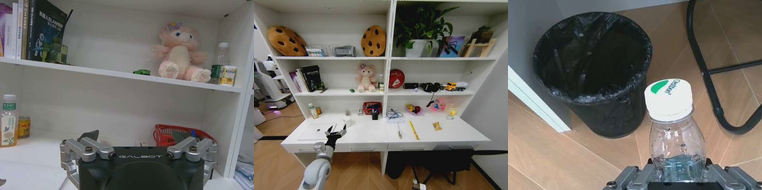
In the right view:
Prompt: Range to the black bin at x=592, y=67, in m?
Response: 0.626 m

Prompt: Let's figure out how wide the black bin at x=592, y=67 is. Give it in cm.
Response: 22.6 cm

